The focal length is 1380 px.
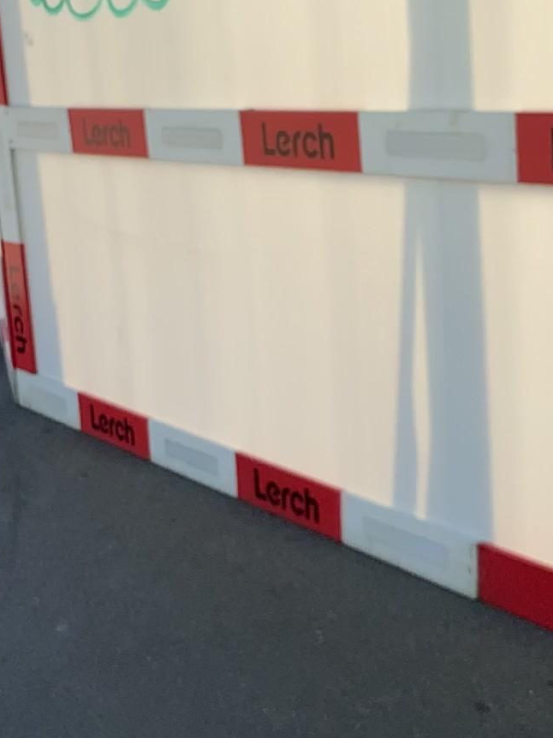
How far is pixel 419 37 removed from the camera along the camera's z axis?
121 inches

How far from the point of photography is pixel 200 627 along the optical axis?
322 centimetres

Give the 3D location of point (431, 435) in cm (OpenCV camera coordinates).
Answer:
(37, 16, 332)

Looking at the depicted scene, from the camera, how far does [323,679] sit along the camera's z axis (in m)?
2.94

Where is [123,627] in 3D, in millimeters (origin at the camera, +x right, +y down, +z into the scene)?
(-360, 614, 3241)

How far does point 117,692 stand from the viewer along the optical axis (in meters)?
2.92

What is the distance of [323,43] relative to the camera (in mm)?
3344

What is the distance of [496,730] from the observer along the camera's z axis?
8.81 ft

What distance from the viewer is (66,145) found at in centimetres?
456

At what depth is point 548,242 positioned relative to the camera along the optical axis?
293 cm

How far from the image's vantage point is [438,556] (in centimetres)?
340

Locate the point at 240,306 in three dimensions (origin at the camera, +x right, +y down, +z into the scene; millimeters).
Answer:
(-105, -175, 3923)

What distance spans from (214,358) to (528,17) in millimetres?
1607
